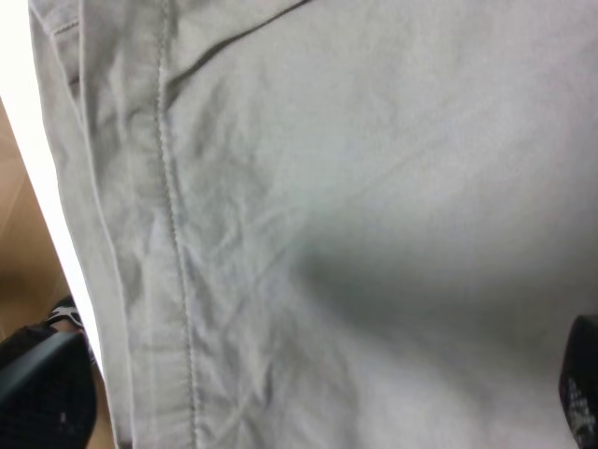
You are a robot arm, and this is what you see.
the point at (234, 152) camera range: 7 in.
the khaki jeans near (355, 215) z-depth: 7 in.
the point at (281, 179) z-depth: 7 in.
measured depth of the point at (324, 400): 8 in.
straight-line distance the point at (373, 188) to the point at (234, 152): 2 in.
